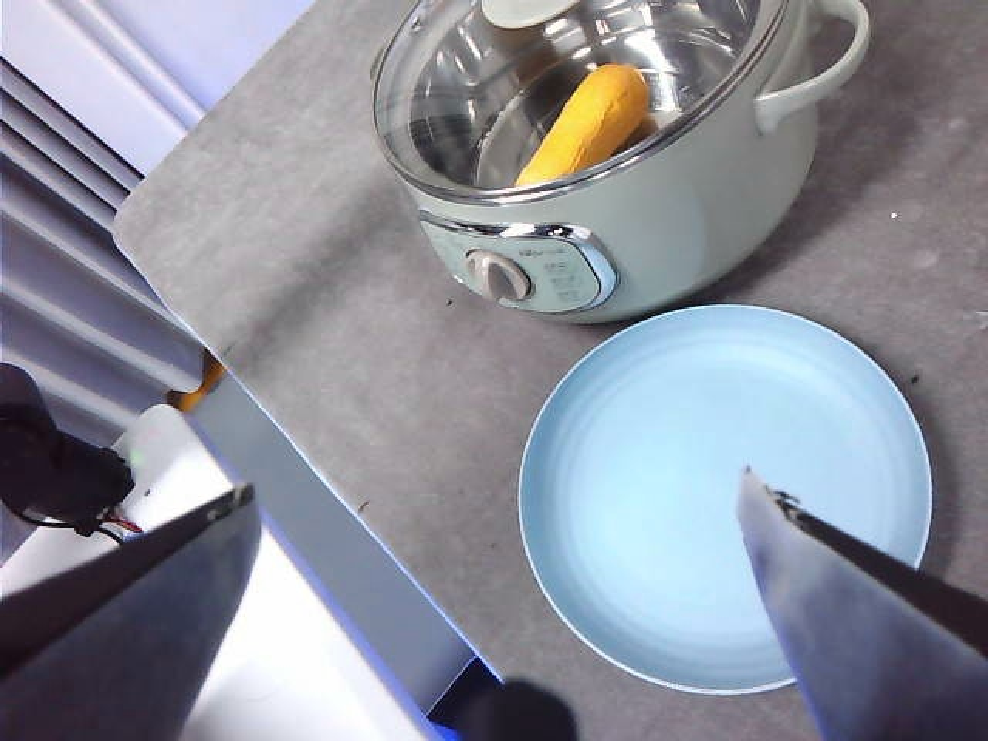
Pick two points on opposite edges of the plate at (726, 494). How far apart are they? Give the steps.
Actual size ~ 19.9 cm
Opposite edges: (571, 627), (865, 354)
Size in pixels = sqrt((865 - 571)**2 + (627 - 354)**2) = 401 px
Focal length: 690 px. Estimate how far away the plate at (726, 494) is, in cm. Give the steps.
Depth = focal length * actual size / size in pixels = 690 * 19.9 / 401 = 34.2 cm
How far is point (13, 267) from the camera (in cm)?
124.9
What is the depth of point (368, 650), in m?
0.418
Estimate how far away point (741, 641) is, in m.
0.324
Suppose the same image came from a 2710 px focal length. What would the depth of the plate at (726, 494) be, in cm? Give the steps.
Depth = focal length * actual size / size in pixels = 2710 * 19.9 / 401 = 134.5 cm
